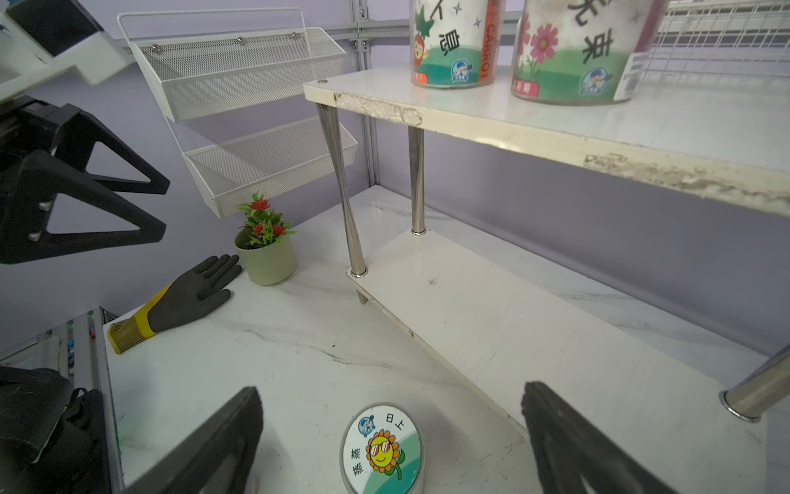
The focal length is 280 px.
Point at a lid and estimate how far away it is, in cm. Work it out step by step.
Position in the image: (382, 441)
Edges: (341, 448), (421, 448)
Span in pixels = 421 - 341 = 80 px
Real span ≈ 7.8 cm
Distance = focal length · real span / span in pixels = 280 · 7.8 / 80 = 27.3 cm
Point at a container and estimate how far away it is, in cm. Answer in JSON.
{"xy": [582, 42], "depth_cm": 16.9}
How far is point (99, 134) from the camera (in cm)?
24.5
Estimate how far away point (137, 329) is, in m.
0.492
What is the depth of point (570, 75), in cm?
18.0
